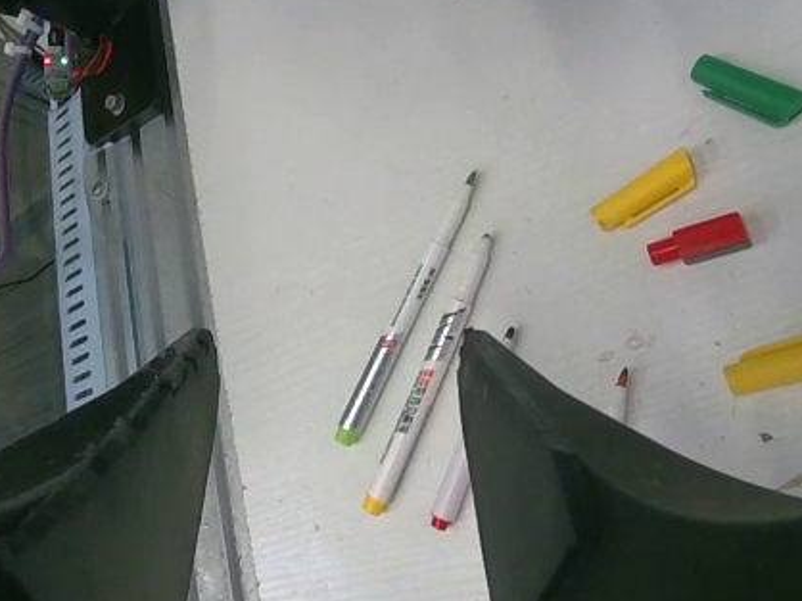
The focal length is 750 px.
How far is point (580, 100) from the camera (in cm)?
31.6
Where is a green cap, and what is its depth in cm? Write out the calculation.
Position in the image: (733, 87)
Edge pixels: (691, 71), (799, 112)
Apparent size = √((799 − 691)² + (112 − 71)²) = 116 px
Real size ≈ 4.1 cm
Depth = focal length × real size ÷ apparent size = 750 × 4.1 ÷ 116 = 26.5 cm
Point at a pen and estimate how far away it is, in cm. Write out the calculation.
Position in the image: (367, 394)
Edge pixels: (343, 442), (473, 172)
Apparent size = √((473 − 343)² + (442 − 172)²) = 300 px
Real size ≈ 13.4 cm
Depth = focal length × real size ÷ apparent size = 750 × 13.4 ÷ 300 = 33.5 cm
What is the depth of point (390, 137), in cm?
36.5
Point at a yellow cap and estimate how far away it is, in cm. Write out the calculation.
Position in the image: (674, 175)
Edge pixels: (600, 226), (691, 165)
Apparent size = √((691 − 600)² + (226 − 165)²) = 110 px
Real size ≈ 4.0 cm
Depth = focal length × real size ÷ apparent size = 750 × 4.0 ÷ 110 = 27.3 cm
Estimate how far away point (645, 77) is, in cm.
30.3
